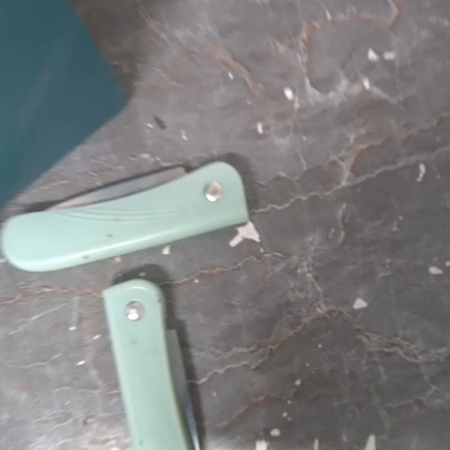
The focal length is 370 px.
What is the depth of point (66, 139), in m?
0.14
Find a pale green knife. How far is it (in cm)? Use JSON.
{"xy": [169, 205], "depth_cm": 13.6}
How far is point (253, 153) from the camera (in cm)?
14.0
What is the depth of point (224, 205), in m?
0.13
